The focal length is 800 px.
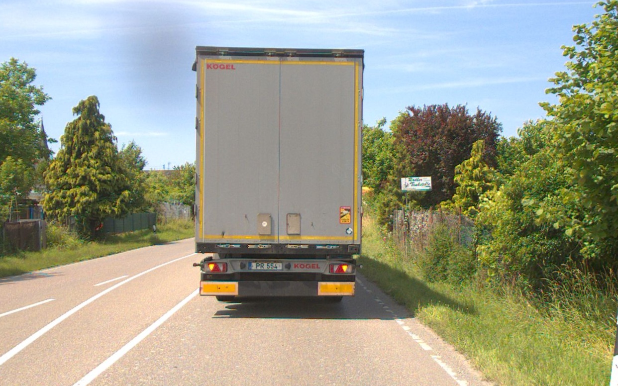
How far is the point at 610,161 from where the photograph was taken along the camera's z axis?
9.55 metres

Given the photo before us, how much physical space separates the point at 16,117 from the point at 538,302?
5216 cm

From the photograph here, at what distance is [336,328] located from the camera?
11414mm

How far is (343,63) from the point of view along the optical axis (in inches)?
478

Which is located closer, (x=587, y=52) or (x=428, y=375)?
(x=428, y=375)

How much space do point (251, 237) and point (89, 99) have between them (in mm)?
34244

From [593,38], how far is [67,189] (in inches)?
1449

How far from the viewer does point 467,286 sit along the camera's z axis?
16.4 metres

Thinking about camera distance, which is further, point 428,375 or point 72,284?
point 72,284

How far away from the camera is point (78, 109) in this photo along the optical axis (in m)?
43.5

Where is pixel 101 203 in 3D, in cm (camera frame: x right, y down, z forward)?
(-1097, 53, 4248)

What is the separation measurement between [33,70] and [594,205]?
54.5m

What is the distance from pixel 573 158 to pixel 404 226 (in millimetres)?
15312

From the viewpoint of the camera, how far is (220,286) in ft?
39.6

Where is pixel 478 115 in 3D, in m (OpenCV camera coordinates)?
(9.02, -3.93, 42.71)

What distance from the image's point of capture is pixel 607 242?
1081cm

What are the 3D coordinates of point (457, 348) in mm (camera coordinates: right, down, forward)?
(1755, 1763, 9466)

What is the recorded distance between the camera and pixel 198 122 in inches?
464

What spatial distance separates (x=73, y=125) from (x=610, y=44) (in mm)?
37302

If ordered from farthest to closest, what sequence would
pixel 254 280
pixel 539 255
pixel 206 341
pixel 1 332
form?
1. pixel 254 280
2. pixel 539 255
3. pixel 1 332
4. pixel 206 341

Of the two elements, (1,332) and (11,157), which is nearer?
(1,332)

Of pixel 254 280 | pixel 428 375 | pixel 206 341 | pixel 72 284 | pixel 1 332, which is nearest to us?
pixel 428 375

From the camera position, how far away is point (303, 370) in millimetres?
8183
